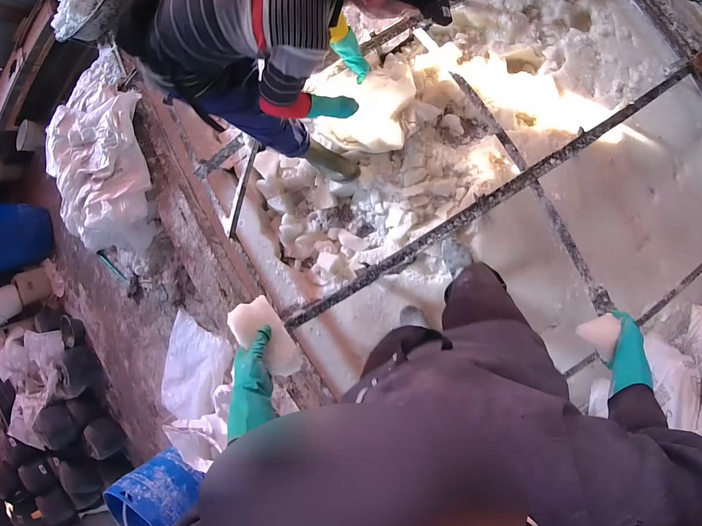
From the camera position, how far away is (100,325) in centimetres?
218.5

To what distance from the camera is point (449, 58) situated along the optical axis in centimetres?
122.6

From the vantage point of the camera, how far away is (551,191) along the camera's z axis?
120.6 centimetres

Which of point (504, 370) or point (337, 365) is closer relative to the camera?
point (504, 370)

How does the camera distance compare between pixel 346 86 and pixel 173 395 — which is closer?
pixel 346 86

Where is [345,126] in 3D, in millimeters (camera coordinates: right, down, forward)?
(-23, -515, 1256)

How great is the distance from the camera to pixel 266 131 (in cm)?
101.6

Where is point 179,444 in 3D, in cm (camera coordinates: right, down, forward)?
(-82.4, 86.4, 136.7)

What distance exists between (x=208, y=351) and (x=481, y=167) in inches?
65.50

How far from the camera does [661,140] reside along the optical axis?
101.7cm

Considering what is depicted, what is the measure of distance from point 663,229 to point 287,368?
155.1 centimetres

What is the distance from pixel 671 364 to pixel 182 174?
223.0 centimetres

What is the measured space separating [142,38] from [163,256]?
153.9 centimetres

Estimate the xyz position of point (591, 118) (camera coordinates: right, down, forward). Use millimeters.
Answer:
(988, -600, 1112)

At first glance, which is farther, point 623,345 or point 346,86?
point 346,86

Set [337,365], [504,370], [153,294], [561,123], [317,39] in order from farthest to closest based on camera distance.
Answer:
[153,294] > [337,365] > [561,123] > [317,39] > [504,370]

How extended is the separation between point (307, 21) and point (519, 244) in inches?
43.26

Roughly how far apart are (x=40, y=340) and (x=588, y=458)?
305.1 centimetres

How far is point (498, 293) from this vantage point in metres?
0.701

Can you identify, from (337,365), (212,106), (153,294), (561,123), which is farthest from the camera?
(153,294)

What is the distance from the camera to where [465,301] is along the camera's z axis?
2.266ft

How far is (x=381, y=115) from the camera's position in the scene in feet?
3.998

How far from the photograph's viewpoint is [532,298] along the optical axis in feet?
4.089
